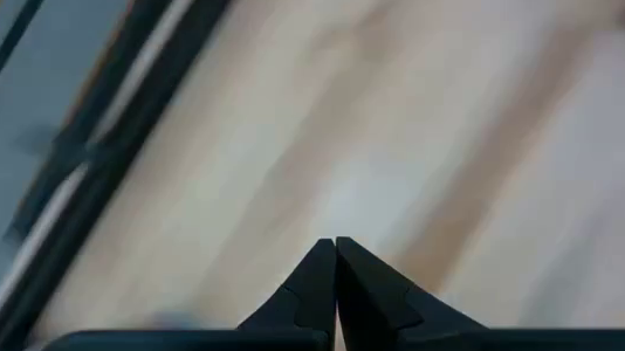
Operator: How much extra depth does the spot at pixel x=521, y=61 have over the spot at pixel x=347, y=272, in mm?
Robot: Roughly 159 millimetres.
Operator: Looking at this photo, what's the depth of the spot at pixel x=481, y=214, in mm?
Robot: Roughly 234 millimetres.
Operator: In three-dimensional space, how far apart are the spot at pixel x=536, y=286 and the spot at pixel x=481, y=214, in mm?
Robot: Roughly 50 millimetres.
